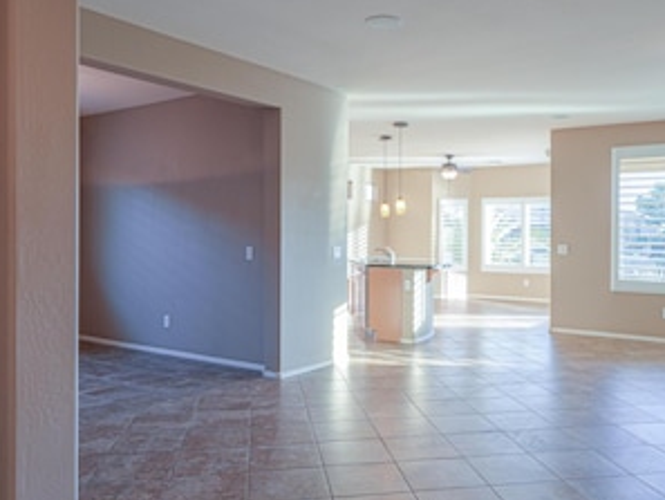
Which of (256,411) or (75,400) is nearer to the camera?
(75,400)

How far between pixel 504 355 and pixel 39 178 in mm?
5528

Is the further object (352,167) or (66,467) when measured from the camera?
(352,167)

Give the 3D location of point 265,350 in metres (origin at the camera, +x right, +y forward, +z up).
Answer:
(-0.59, 5.48, -0.92)

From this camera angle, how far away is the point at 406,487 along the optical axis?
3.08m

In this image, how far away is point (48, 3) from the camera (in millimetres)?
1774

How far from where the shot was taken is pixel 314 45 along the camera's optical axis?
4.29m

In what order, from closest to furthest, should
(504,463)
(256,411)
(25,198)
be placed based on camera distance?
(25,198)
(504,463)
(256,411)

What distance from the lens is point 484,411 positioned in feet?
14.3

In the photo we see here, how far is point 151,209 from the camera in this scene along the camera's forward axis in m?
6.54

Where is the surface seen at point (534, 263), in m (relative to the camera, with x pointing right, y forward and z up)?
(3.97, 11.07, -0.26)

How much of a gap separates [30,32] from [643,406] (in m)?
4.58

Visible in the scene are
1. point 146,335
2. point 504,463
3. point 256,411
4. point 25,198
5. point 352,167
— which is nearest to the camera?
point 25,198

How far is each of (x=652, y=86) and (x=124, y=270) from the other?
5.84 meters

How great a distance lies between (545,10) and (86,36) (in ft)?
9.15

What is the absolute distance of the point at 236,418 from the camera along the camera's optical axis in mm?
4280

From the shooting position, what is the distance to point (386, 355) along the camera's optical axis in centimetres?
644

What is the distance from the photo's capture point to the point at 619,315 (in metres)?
7.16

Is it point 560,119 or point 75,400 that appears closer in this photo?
point 75,400

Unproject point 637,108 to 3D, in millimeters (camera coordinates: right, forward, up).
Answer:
(3406, 6180, 1571)

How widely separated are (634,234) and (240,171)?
489 cm

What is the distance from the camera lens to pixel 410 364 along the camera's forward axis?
19.7 feet

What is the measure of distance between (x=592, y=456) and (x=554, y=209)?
483cm
